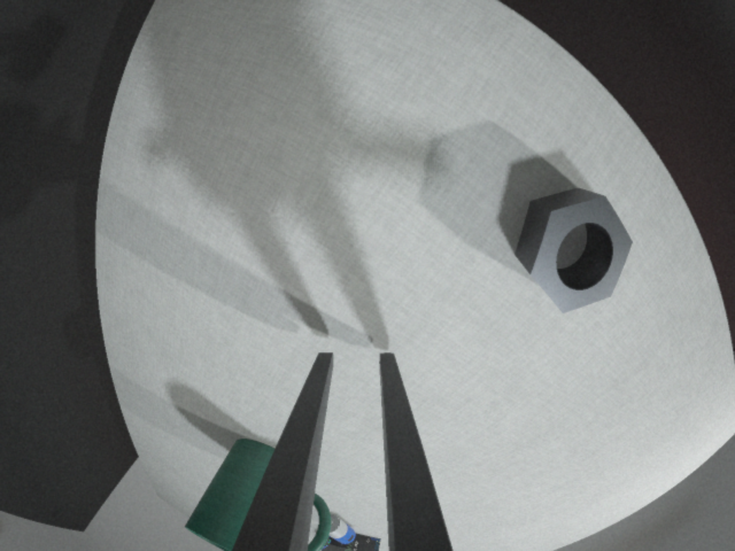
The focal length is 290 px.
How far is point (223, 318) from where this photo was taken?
146 millimetres

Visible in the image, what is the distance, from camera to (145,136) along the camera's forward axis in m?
0.110

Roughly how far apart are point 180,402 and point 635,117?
0.483 meters

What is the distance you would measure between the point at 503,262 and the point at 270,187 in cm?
9.9

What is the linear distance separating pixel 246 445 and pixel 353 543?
0.238m

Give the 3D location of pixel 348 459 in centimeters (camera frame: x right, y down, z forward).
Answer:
(-1.4, 13.7, 18.2)

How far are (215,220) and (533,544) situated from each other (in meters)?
0.580

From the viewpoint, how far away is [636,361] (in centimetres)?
10.8

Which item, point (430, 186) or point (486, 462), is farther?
point (486, 462)

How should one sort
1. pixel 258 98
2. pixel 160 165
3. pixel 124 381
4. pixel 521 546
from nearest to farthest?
pixel 258 98, pixel 160 165, pixel 124 381, pixel 521 546

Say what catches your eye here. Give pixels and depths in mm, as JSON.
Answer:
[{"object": "battery", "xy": [341, 530], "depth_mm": 234}, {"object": "mug", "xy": [238, 495], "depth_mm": 150}, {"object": "nut", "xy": [595, 257], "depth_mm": 86}]

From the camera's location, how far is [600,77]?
141mm

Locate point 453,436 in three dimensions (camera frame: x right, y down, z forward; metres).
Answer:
(0.052, 0.099, 0.151)

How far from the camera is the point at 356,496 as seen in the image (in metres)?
0.212

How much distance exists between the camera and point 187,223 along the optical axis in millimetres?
126

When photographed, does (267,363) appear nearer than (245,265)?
No

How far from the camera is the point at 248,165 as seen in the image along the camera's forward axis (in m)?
0.108

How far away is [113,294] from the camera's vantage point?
0.169 m
